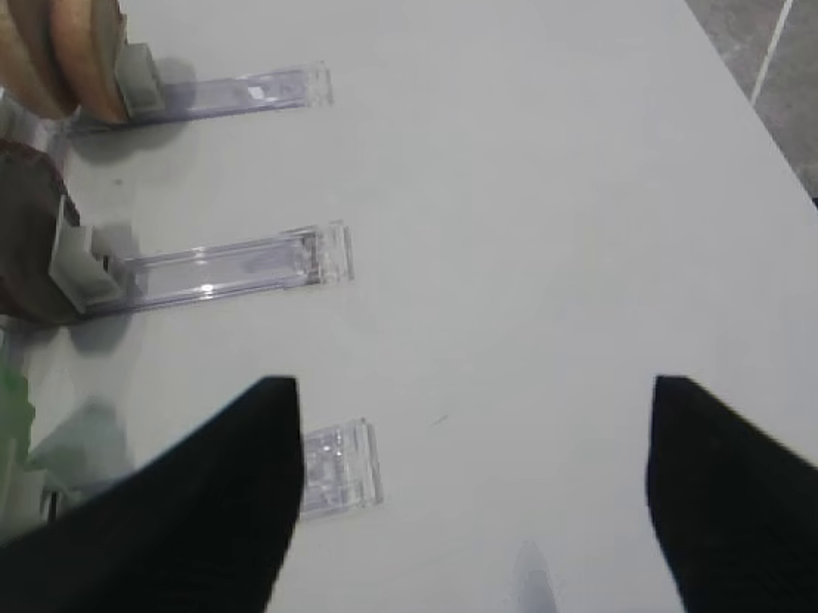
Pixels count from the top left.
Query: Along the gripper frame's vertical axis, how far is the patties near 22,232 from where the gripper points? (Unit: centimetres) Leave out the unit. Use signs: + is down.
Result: 2.1
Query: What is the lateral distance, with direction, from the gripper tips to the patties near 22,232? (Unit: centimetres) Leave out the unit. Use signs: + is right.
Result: -17.5
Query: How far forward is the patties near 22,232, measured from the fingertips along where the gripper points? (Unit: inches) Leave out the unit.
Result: 6.5
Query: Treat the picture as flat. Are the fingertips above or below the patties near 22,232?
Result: below
